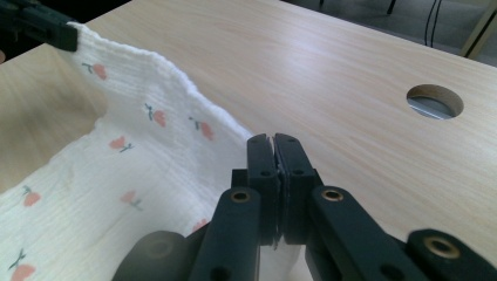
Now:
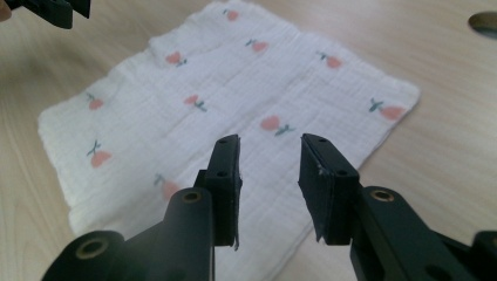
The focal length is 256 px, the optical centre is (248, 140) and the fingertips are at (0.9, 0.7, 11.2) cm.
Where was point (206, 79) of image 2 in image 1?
[148, 171]
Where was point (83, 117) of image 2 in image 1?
[16, 217]
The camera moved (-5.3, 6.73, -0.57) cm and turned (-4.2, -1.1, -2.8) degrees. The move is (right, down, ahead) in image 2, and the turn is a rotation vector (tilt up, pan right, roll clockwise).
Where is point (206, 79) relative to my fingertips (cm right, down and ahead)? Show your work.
Same point in image 1: (148, 171)
Lens distortion: small
Without the rotation = (148, 171) rotated by (4.2, 1.1, 2.8) degrees = (153, 147)
Disparity in y = 147 - 79 = 68 px
Pixels from centre = 147 - 140 = 7 px
Depth = (focal length · move down - pixels from centre · move ahead) / disparity = (256 · 6.73 - 7 · (-0.57)) / 68 = (1722.88 - (-3.99)) / 68 = 1726.87 / 68 = 25.4 cm
Right of the camera = (x - centre x) · depth / focal length = (206 - 248) · 25.4 / 256 = -4.2 cm
Down from the camera = (y - centre y) · depth / focal length = (79 - 140) · 25.4 / 256 = -6.1 cm
Offset = (right, down, depth) - fingertips = (-4.2, -6.1, 25.4) - (0.9, 0.7, 11.2) = (-5.1, -6.8, 14.2) cm
Would closing now pinch that exact spot? no
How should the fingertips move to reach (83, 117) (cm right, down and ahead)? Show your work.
Same point in image 1: (16, 217)
Lens distortion: small
Without the rotation = (16, 217) rotated by (4.2, 1.1, 2.8) degrees = (26, 185)
Disparity in y = 185 - 117 = 68 px
Pixels from centre = 185 - 140 = 45 px
Depth = (focal length · move down - pixels from centre · move ahead) / disparity = (256 · 6.73 - 45 · (-0.57)) / 68 = (1722.88 - (-25.65)) / 68 = 1748.53 / 68 = 25.7 cm
Right of the camera = (x - centre x) · depth / focal length = (83 - 248) · 25.7 / 256 = -16.6 cm
Down from the camera = (y - centre y) · depth / focal length = (117 - 140) · 25.7 / 256 = -2.3 cm
Offset = (right, down, depth) - fingertips = (-16.6, -2.3, 25.7) - (0.9, 0.7, 11.2) = (-17.5, -3.0, 14.5) cm
Would closing now pinch that exact spot? no
